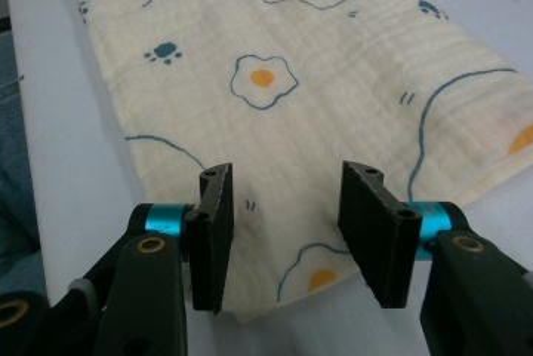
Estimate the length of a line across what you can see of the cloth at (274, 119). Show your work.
Physical size ≈ 15.6 cm
Edge pixels: (137, 170), (480, 44)
Apparent size = √((480 − 137)² + (170 − 44)²) = 365 px
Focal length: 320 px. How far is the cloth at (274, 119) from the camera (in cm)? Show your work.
Depth = focal length × physical size ÷ apparent size = 320 × 15.6 ÷ 365 = 13.7 cm
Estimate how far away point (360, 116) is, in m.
0.13
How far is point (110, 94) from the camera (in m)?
0.15
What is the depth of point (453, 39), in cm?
14.3
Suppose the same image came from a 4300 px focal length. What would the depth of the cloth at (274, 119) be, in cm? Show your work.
Depth = focal length × physical size ÷ apparent size = 4300 × 15.6 ÷ 365 = 183.8 cm
